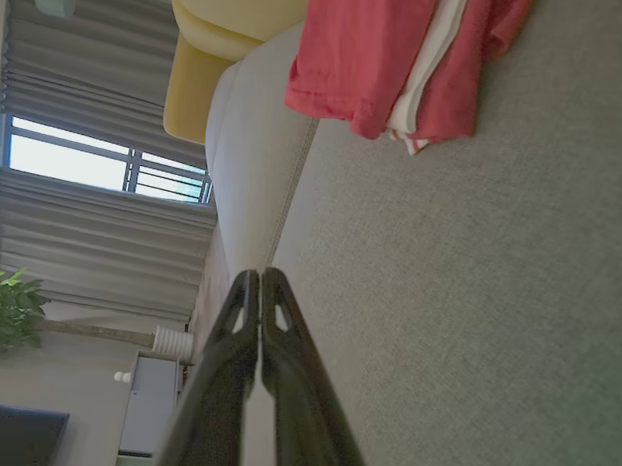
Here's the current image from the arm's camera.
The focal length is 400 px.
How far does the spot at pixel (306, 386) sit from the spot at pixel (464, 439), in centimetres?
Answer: Approximately 12 centimetres.
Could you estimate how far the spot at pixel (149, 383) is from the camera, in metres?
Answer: Approximately 2.74 metres.
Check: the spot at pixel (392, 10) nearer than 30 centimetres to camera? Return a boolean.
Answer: True
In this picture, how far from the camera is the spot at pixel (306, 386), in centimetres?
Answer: Approximately 7 centimetres.
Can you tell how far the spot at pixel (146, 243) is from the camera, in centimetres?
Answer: Approximately 382 centimetres.
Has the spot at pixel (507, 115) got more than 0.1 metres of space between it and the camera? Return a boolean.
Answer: True
